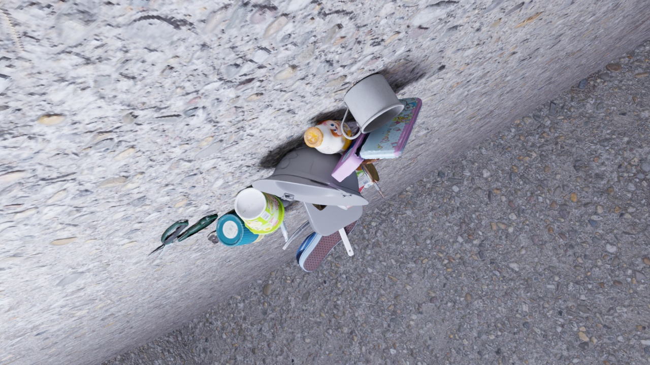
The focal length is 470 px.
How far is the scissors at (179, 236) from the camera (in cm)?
105.0
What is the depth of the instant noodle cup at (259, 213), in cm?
102.6
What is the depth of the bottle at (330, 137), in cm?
84.5
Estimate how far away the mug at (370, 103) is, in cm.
79.8
